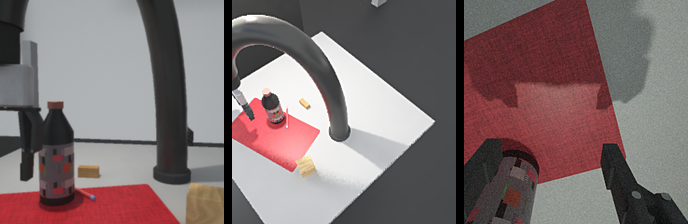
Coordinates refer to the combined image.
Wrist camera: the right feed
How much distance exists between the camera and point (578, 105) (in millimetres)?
200

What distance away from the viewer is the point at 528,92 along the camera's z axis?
19.0cm

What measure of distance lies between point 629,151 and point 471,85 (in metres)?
0.213

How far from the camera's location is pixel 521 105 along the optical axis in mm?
195

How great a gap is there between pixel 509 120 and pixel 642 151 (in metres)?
0.179

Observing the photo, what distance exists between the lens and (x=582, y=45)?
0.569 feet

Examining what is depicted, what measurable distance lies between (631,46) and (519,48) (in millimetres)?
115

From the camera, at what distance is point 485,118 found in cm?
19.9

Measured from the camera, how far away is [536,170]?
219 mm

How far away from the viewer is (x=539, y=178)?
245 millimetres

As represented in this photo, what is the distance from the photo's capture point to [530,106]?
0.197 m

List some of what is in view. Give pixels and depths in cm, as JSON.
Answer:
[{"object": "bottle", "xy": [503, 207], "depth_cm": 14.8}]

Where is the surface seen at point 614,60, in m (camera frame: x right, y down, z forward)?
(0.040, -0.054, 0.184)

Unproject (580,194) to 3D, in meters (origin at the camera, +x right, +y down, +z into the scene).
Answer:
(0.006, 0.130, 0.266)
